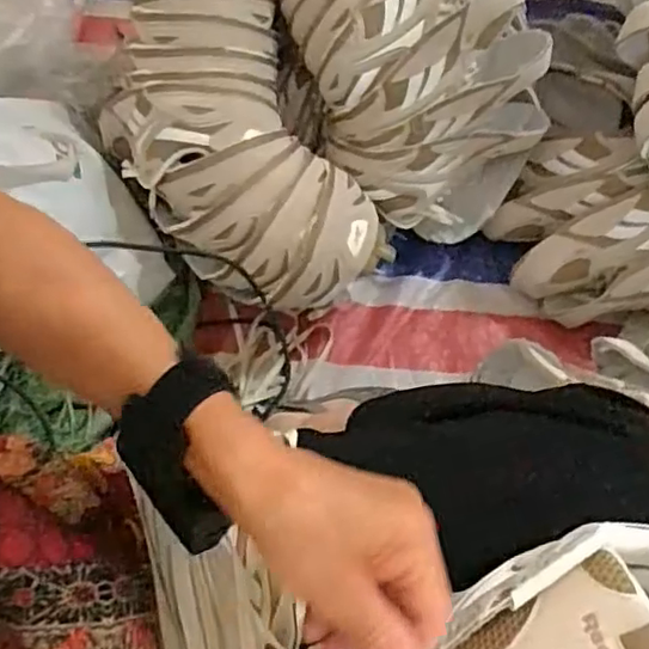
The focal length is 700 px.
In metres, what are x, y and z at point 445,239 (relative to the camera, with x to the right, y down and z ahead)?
(0.142, -0.105, 0.806)

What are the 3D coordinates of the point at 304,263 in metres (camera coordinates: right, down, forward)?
(-0.018, -0.065, 0.676)

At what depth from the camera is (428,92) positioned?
68.1 centimetres

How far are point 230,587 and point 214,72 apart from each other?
507mm

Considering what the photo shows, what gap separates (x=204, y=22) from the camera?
0.687 metres

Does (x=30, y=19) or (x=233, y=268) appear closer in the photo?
(x=233, y=268)

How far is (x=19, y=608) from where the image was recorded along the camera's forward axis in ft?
0.987

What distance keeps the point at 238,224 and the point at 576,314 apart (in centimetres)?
38.4

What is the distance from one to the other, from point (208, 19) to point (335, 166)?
196 millimetres

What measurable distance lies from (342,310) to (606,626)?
1.719 feet

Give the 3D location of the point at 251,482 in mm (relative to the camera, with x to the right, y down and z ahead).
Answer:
(-28, 60, 296)

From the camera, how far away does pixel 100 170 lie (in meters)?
0.736

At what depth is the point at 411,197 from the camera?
73.5cm

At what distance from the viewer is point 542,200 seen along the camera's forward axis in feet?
2.557

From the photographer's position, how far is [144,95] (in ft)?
2.258

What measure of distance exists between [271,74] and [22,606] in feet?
1.898

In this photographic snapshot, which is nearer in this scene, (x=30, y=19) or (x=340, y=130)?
(x=340, y=130)

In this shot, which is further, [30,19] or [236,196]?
[30,19]

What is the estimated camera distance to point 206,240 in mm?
680

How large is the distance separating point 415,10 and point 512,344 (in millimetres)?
344

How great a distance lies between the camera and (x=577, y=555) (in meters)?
0.336
